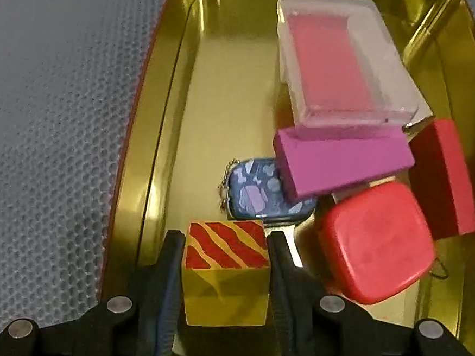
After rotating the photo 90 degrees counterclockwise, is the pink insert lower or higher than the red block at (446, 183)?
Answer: lower
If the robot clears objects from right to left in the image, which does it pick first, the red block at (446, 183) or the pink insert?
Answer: the red block
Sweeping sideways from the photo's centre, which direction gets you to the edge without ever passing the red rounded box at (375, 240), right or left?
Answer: left
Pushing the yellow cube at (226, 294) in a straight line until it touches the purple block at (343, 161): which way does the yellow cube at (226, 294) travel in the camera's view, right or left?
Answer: right
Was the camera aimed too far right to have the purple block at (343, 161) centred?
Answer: no
